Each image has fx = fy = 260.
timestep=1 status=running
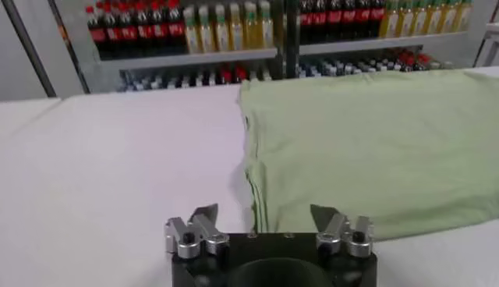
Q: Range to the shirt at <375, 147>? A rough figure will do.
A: 380 millimeters
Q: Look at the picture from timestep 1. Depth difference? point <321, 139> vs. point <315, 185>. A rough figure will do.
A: 86 millimeters
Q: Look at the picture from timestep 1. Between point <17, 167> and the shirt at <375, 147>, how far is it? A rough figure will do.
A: 540 millimeters
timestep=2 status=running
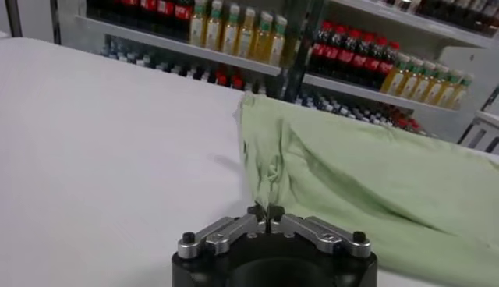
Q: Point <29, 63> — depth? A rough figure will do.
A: 380 millimeters
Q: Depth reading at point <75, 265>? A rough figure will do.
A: 158 millimeters
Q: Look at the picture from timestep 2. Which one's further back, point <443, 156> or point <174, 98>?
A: point <443, 156>
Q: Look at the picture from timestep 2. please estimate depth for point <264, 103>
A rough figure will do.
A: 488 millimeters
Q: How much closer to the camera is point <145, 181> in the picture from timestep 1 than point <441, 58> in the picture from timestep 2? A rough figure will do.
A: 1202 millimeters
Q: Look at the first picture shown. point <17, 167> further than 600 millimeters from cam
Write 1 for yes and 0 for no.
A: 0
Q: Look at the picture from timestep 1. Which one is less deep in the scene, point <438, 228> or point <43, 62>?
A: point <438, 228>
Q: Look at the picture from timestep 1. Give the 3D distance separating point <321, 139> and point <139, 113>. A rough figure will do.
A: 361 millimeters
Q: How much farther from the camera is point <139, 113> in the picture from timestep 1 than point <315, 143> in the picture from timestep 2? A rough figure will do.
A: 117 millimeters
